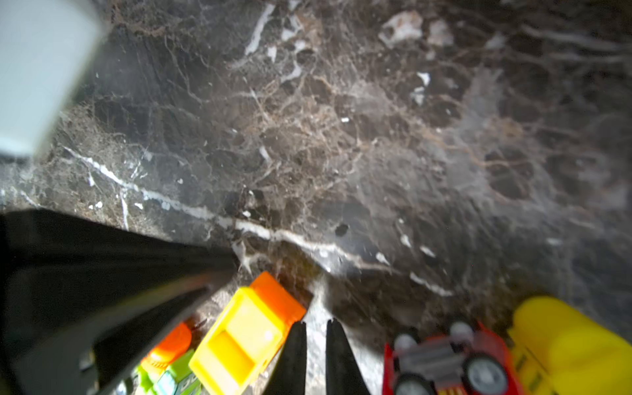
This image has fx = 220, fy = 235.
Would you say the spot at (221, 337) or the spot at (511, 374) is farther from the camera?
the spot at (221, 337)
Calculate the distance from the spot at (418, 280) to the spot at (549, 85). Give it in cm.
approx. 8.2 cm
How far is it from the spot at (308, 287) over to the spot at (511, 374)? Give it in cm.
approx. 8.0 cm
